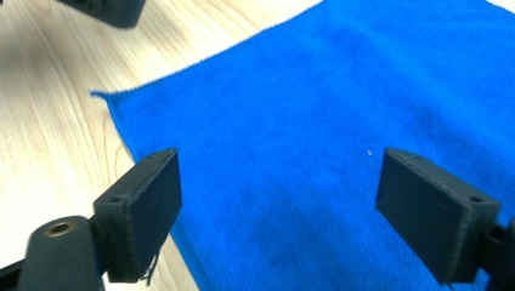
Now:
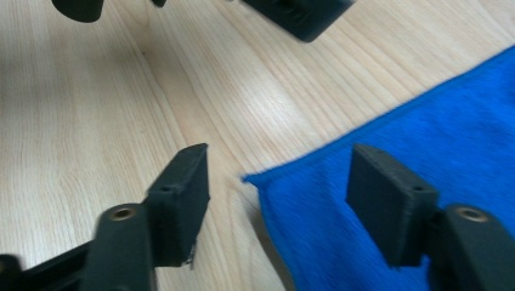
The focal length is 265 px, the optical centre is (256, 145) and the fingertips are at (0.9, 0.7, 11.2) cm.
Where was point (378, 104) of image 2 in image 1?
[221, 46]
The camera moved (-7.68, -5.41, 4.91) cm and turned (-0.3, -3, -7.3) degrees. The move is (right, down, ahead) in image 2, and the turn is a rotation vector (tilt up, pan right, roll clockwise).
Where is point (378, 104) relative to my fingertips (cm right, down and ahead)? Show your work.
Same point in image 1: (221, 46)
Lens distortion: small
With the camera's turn undone = (221, 46) rotated by (0.3, 3, 7.3) degrees = (248, 42)
Disparity in x = 248 - 378 = -130 px
Pixels from centre = 248 - 256 = -8 px
Depth = (focal length * move right - pixels from centre * move ahead) / disparity = (265 * (-7.68) - (-8) * 4.91) / (-130) = (-2035.2 - (-39.28)) / (-130) = -1995.92 / (-130) = 15.4 cm
Right of the camera = (x - centre x) * depth / focal length = (378 - 256) * 15.4 / 265 = 7.1 cm
Down from the camera = (y - centre y) * depth / focal length = (104 - 145) * 15.4 / 265 = -2.4 cm
From the fingertips = (right, down, depth) - fingertips = (7.1, -2.4, 15.4) - (0.9, 0.7, 11.2) = (6.2, -3.1, 4.2) cm
Between the fingers? no
